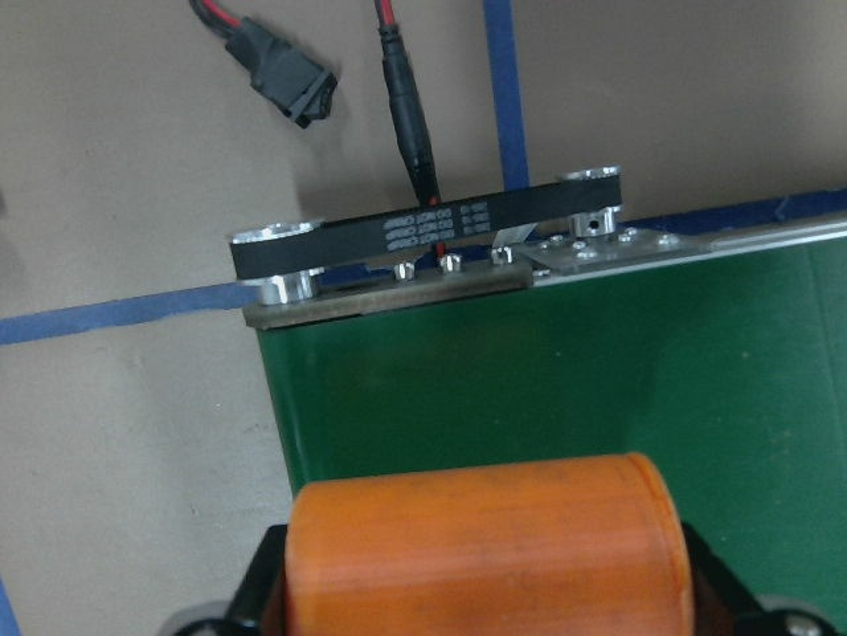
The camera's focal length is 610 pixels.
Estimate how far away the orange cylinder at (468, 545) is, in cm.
11.3
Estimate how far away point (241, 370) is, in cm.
24.5
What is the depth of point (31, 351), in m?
0.236
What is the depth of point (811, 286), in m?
0.181
